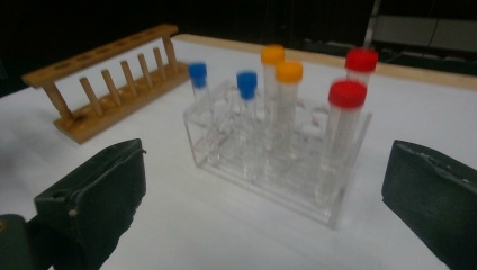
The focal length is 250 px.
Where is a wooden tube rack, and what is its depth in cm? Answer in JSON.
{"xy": [81, 123], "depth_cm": 34.0}
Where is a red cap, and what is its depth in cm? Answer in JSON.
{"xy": [361, 57], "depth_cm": 17.4}
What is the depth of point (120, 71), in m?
0.51
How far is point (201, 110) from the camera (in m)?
0.24
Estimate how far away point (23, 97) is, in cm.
45.1
